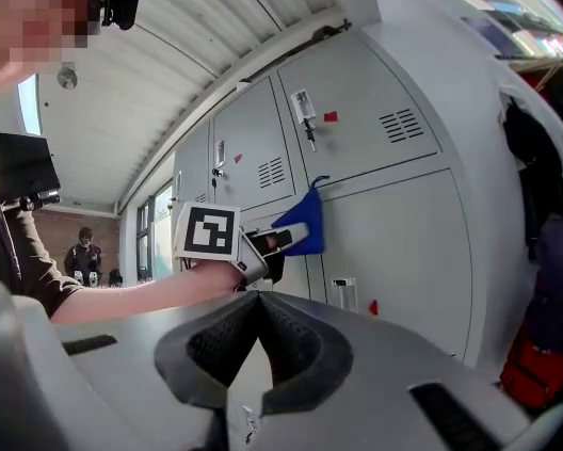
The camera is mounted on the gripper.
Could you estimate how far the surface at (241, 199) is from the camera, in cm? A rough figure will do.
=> The depth is 41 cm.
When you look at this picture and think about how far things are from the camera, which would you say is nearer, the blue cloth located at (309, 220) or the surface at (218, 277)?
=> The closer one is the surface at (218, 277).
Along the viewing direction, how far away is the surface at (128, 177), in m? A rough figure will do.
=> 2.11 m.
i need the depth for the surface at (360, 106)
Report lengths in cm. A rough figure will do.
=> 27 cm or so.
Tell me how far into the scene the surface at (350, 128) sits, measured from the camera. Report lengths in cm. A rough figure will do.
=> Its depth is about 28 cm.
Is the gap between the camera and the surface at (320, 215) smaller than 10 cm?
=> No.
